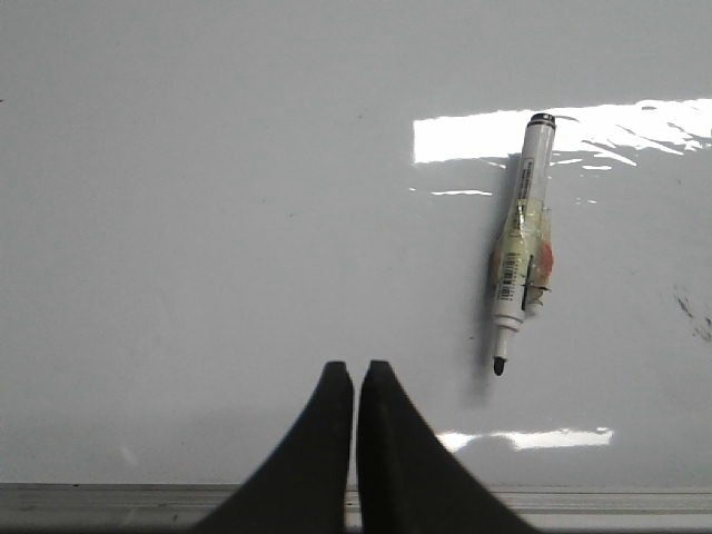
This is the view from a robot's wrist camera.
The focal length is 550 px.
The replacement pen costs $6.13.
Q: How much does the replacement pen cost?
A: The replacement pen costs $6.13.
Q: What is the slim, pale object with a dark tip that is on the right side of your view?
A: It is a marker pen with its cap off.
Q: Say which is more distant from the camera: the white marker @ (521, 245) or the spot at (436, 480).
A: I'd go with the white marker @ (521, 245).
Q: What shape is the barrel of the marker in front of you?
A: The barrel is a long, thin cylinder.
Q: For the log: distance between the spot at (567, 502) and the white marker @ (521, 245)?
A: Approximately 115 millimetres.
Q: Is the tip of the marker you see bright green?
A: No, its tip is black.
